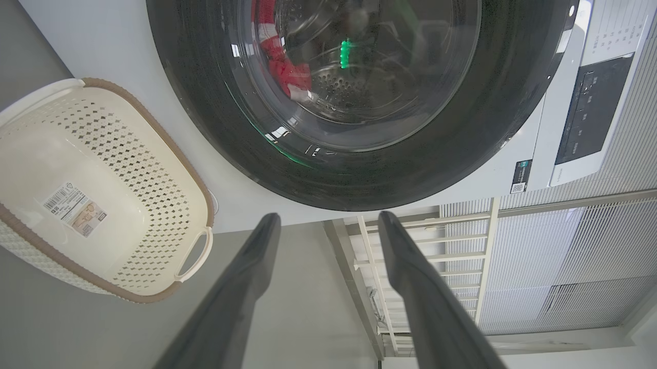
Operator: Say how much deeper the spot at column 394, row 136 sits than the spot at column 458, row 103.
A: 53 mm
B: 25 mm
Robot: A
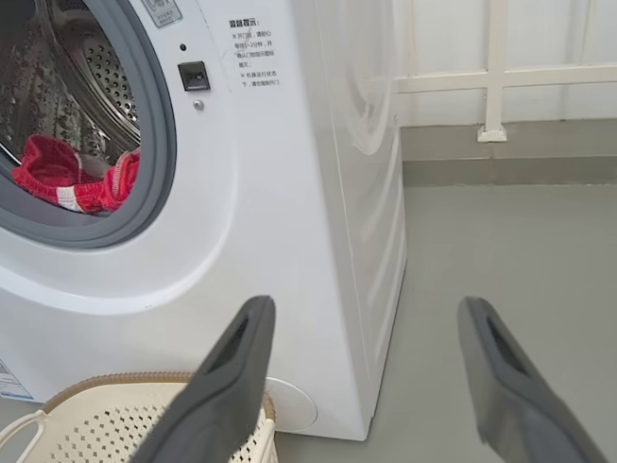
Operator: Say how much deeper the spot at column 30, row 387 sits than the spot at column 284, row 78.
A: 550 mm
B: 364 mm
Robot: B
